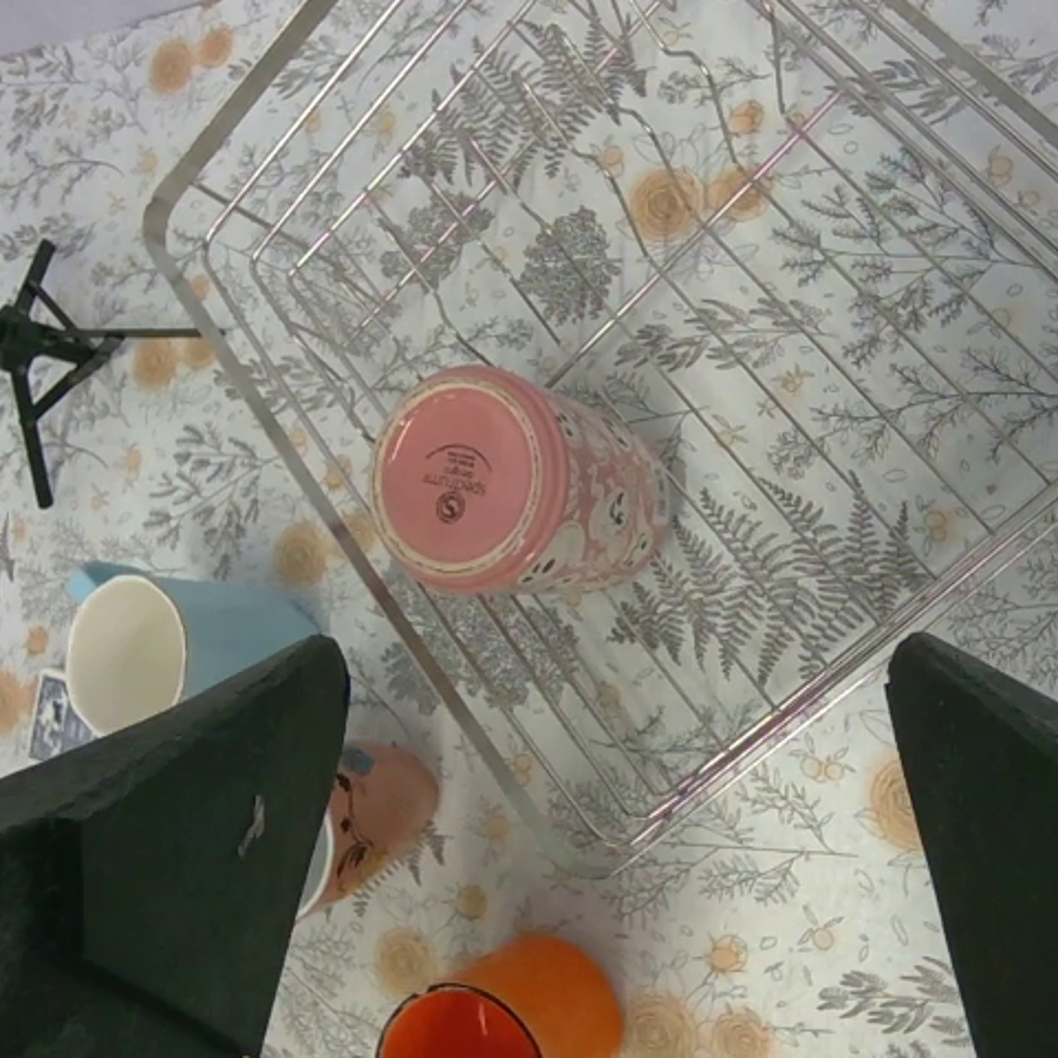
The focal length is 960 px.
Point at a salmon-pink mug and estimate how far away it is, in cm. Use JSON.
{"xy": [519, 483], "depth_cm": 34.5}
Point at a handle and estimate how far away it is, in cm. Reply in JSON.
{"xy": [95, 571], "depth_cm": 52.1}
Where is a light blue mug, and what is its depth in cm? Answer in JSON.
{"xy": [168, 633], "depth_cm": 48.1}
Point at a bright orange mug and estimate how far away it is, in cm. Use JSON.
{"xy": [532, 1003], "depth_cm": 41.0}
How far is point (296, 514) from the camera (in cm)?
56.7
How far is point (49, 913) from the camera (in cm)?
7.3
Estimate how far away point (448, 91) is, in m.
0.55
